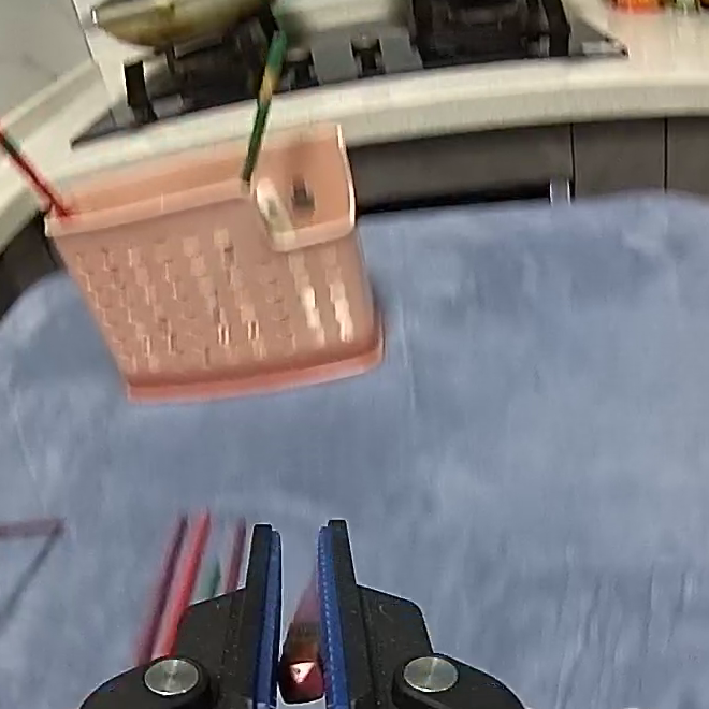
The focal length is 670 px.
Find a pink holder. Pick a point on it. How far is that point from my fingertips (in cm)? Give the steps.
Where the fingertips would meet: at (308, 567), depth ≈ 12.9 cm
Pink holder: at (217, 288), depth ≈ 40.1 cm
Forward = object depth - fingertip depth = 40.1 - 12.9 = 27.2 cm
Right of the fingertips ≈ -5.3 cm
Down from the fingertips ≈ -9.4 cm
Distance = sqrt(forward^2 + right^2 + down^2) = sqrt(27.2^2 + (-5.3)^2 + (-9.4)^2) = 29.3 cm
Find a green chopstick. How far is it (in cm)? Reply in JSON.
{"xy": [252, 157], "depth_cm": 38.7}
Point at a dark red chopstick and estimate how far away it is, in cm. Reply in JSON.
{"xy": [14, 157], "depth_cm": 37.4}
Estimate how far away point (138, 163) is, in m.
0.760
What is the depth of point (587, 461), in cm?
33.6
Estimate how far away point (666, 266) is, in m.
0.442
